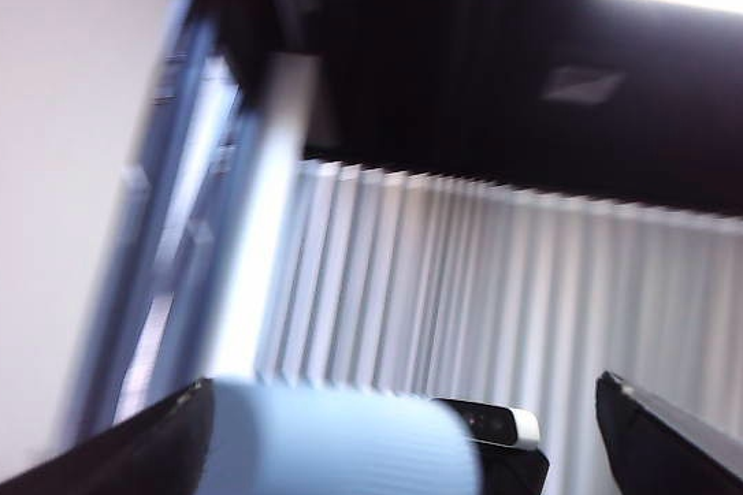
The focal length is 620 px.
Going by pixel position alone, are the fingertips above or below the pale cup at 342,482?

above

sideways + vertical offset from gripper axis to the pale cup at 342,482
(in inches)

left: 0.8, down: 2.4

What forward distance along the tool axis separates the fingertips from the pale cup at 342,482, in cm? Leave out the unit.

4.7

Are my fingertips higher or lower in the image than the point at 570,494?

higher

